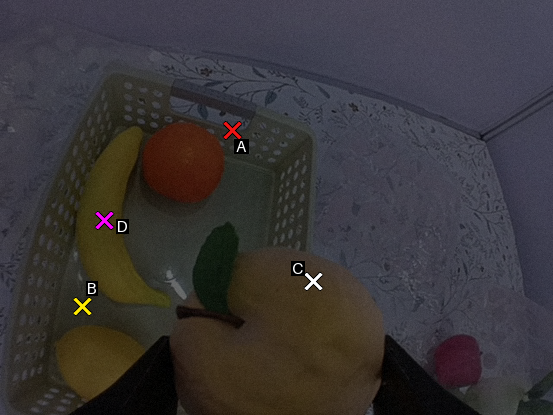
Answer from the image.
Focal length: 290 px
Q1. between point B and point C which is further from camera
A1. Point B is the farther one.

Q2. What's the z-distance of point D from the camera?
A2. Approximately 190 mm.

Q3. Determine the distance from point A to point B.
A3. About 219 mm.

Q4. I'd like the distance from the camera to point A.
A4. 279 mm from the camera.

